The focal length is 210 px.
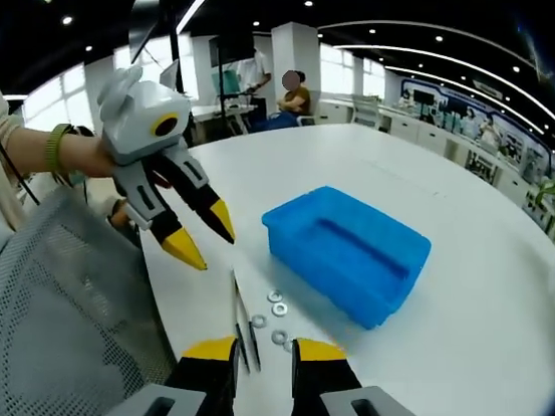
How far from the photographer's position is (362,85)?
493.3cm

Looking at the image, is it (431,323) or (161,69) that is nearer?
(431,323)

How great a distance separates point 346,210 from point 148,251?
0.922ft

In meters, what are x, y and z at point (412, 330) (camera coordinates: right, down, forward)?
(0.144, 0.119, 0.159)

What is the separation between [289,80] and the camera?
6.687 feet

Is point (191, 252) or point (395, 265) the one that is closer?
point (191, 252)

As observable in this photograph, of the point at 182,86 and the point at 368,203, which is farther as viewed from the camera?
the point at 182,86

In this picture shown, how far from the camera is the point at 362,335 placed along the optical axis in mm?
163

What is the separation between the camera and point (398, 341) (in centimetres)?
15.1

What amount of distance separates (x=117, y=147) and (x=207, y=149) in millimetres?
565

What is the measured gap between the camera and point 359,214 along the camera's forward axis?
261 mm

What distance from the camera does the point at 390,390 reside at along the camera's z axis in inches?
4.35

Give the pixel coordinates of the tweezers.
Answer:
(242, 345)

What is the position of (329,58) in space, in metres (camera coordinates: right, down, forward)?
(1.322, -3.714, 4.168)

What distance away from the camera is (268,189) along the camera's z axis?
0.400m

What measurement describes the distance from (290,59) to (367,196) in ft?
12.551

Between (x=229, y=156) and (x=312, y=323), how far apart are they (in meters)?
0.512

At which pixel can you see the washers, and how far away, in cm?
[279, 312], 18.8 cm

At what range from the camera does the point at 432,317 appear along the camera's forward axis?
0.550 ft
